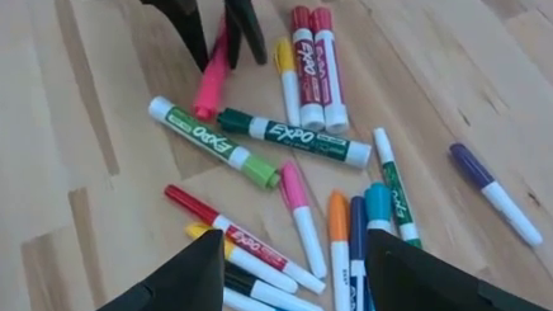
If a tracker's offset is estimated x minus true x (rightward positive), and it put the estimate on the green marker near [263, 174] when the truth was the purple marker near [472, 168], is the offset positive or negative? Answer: Negative.
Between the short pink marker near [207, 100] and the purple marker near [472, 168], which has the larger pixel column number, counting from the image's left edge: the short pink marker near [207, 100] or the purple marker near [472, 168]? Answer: The purple marker.
